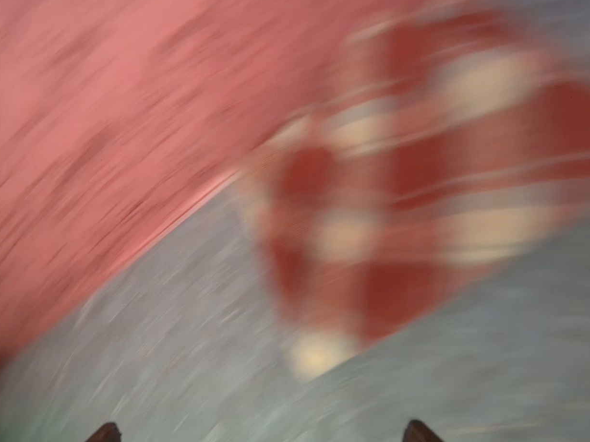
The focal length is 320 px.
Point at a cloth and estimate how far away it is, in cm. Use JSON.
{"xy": [455, 146], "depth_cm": 21.0}
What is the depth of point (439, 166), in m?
0.214
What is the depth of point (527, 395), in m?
0.184
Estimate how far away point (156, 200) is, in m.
0.411
